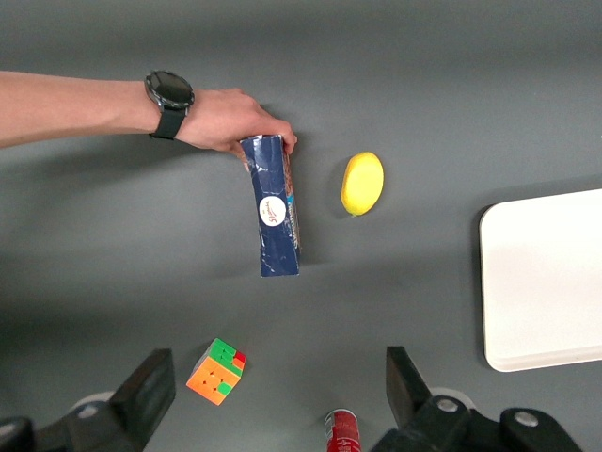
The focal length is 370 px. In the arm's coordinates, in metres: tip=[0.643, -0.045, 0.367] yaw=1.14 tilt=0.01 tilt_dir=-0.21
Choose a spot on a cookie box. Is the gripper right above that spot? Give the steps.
Cookie box: pixel (273, 208)
Going straight down, the gripper lands at: (291, 234)
Gap right in the picture ≈ -0.021 m
Gap up in the picture ≈ 0.031 m
Picture right, in the arm's axes = (cos(yaw), sin(yaw)) = (cos(1.14), sin(1.14)) = (0.418, 0.909)
Picture up, in the arm's axes = (-sin(yaw), cos(yaw)) = (-0.909, 0.418)
Move = gap right · picture right + gap up · picture up = -0.021 · (0.418, 0.909) + 0.031 · (-0.909, 0.418) = (-0.037, -0.006) m
New position = tip + move = (0.643, -0.045) + (-0.037, -0.006) = (0.606, -0.051) m
Length of the move = √((-0.037)² + (-0.006)²) = 0.037 m
Lined up (within 0.02 m)? 0.037 ≥ 0.02, so no
